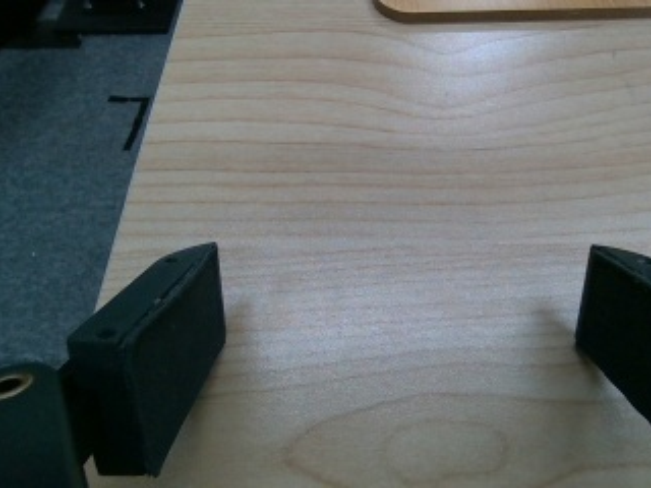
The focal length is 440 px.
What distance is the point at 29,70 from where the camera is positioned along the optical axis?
1.167 meters

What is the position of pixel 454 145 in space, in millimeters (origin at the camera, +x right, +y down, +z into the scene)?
(38, -29, 126)

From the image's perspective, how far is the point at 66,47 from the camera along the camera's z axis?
1.204 m

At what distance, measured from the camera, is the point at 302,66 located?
0.146 meters

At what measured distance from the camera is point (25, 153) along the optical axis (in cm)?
103.0

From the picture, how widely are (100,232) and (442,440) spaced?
0.952 meters

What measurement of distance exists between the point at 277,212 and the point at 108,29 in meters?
1.340

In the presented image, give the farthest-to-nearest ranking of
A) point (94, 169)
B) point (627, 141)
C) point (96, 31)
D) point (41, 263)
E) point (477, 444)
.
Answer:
point (96, 31) > point (94, 169) > point (41, 263) > point (627, 141) > point (477, 444)

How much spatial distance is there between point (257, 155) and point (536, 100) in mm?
87

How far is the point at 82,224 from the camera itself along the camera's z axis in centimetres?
92.7

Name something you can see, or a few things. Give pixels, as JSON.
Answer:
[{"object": "trivet", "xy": [564, 11]}]

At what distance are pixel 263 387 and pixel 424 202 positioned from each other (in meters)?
0.062

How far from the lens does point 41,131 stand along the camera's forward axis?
3.479ft

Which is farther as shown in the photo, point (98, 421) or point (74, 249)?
point (74, 249)

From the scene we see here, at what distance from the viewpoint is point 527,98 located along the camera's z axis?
0.132 m

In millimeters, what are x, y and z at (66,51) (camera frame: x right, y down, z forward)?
(-667, -498, 1195)

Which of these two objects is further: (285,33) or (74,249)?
(74,249)

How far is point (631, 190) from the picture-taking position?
114 mm
